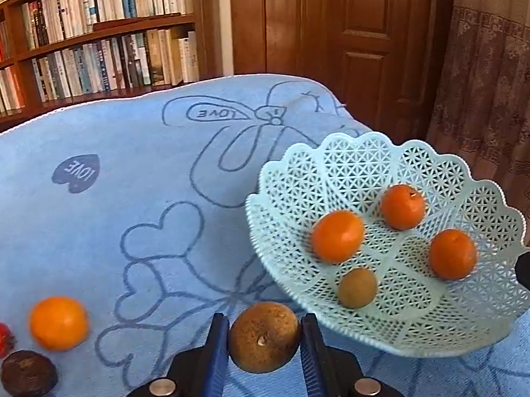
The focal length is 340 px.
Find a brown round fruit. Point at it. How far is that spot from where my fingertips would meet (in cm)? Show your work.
Where the fingertips would meet: pixel (261, 327), depth ≈ 13.1 cm
Brown round fruit: pixel (264, 335), depth ≈ 10.9 cm
Forward = object depth - fingertip depth = 10.9 - 13.1 = -2.2 cm
Right of the fingertips ≈ 0.1 cm
Down from the fingertips ≈ -0.3 cm
Total distance = sqrt(forward^2 + right^2 + down^2) = sqrt((-2.2)^2 + 0.1^2 + (-0.3)^2) = 2.2 cm
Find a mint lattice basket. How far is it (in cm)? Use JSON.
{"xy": [418, 315], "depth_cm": 21.5}
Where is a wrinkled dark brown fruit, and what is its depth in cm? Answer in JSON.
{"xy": [27, 374], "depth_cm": 15.4}
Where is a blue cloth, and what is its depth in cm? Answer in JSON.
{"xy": [112, 204], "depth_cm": 29.7}
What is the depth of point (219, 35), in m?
1.083
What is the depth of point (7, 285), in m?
0.225
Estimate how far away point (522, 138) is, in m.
0.750
